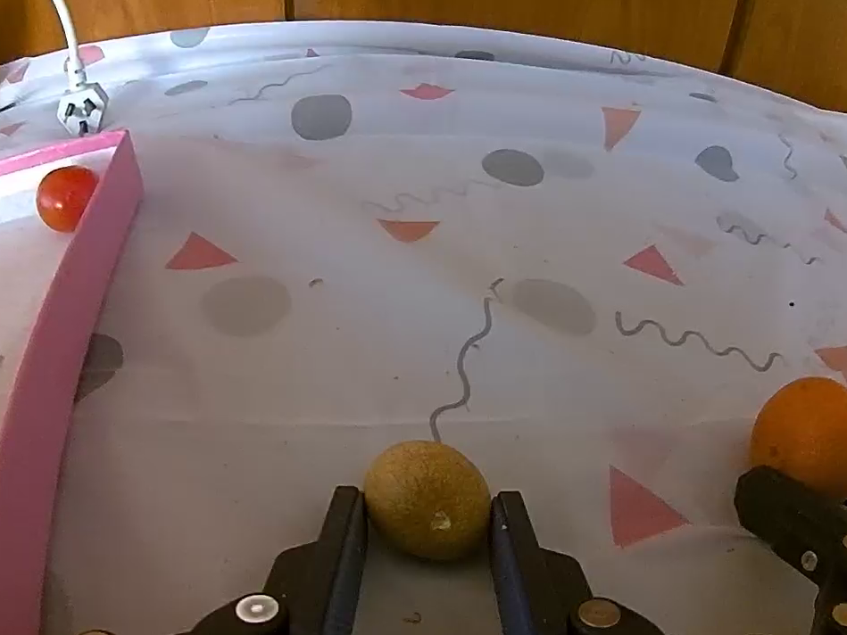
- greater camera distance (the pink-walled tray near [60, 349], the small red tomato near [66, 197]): the small red tomato
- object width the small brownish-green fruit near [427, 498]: 27 mm
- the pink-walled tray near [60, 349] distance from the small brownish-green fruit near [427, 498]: 101 mm
